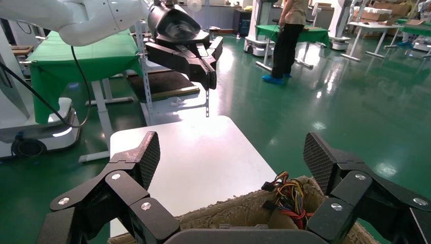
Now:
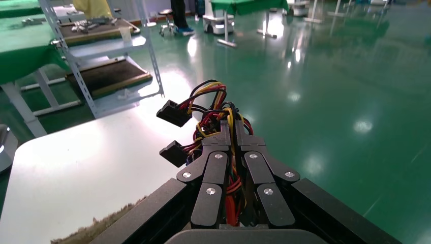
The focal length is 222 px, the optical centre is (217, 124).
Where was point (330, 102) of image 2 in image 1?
[357, 140]
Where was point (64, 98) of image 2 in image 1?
[118, 93]
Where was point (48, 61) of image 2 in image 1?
[129, 67]
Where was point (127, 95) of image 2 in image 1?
[178, 103]
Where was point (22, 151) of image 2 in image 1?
[116, 138]
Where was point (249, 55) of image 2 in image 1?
[284, 80]
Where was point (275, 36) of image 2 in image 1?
[311, 67]
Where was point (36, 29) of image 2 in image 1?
[120, 39]
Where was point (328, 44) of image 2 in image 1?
[362, 82]
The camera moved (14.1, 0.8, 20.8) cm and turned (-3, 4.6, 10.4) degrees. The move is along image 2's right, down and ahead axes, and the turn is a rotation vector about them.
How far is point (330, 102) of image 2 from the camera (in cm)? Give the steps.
Same point in image 1: (357, 140)
Lens distortion: small
Corrected for the turn = (357, 140) rotated by (3, -4.6, -10.4) degrees = (333, 105)
Disparity in x = 333 - 330 = 3 px, too small to triangulate
Depth by eye ~ 218.0 cm
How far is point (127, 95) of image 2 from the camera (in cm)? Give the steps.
Same point in image 1: (178, 103)
Lens distortion: small
Corrected for the turn = (178, 103) rotated by (3, -4.6, -10.4) degrees = (155, 100)
Disparity in x = 155 - 127 = 28 px
Pixels from centre = 155 - 217 = -62 px
Depth = (focal length * move right - pixels from centre * move ahead) / disparity = (222 * 14.1 - (-62) * 20.8) / 28 = (3130.2 - (-1289.6)) / 28 = 4419.8 / 28 = 157.8 cm
